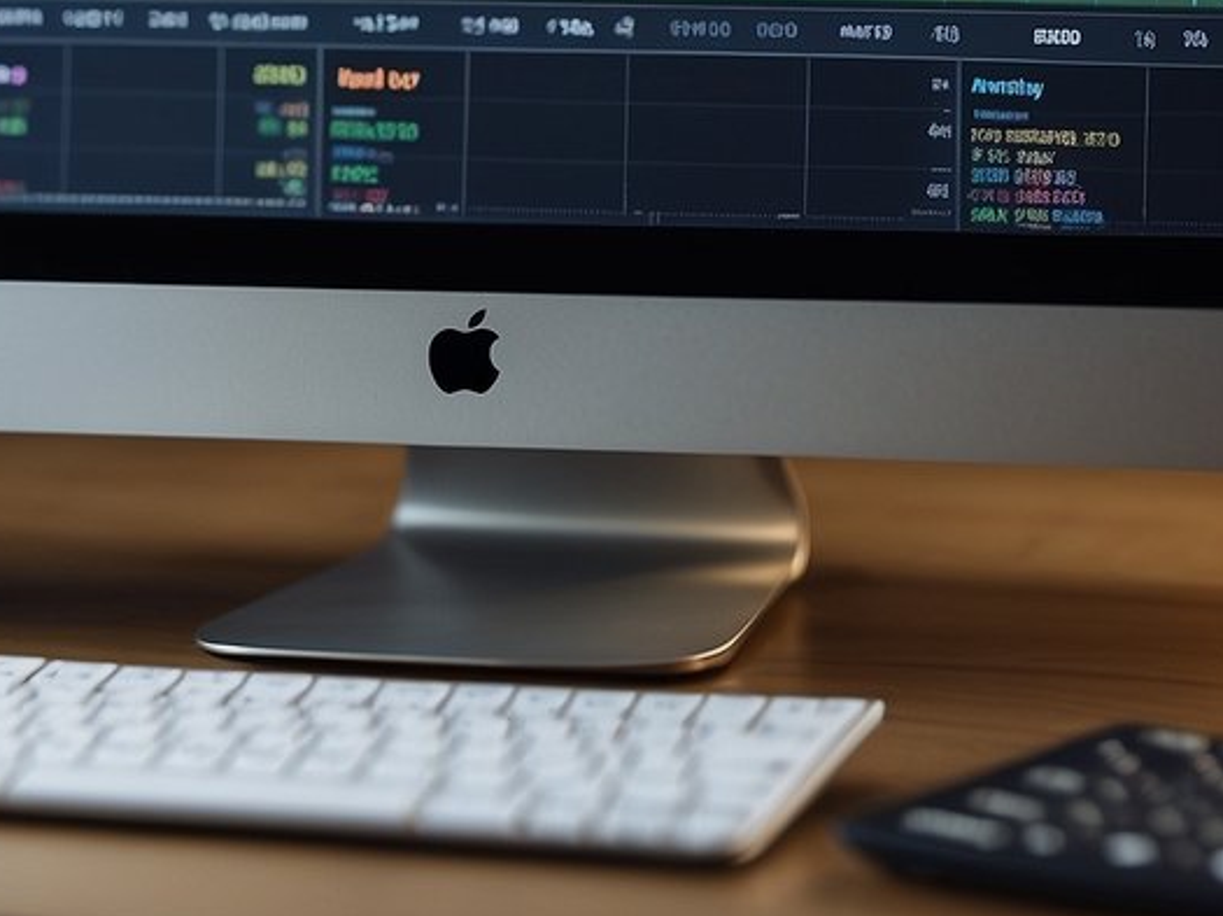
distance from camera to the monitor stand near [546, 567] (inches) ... 46
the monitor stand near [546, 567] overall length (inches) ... 7
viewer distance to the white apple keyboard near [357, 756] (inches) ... 37
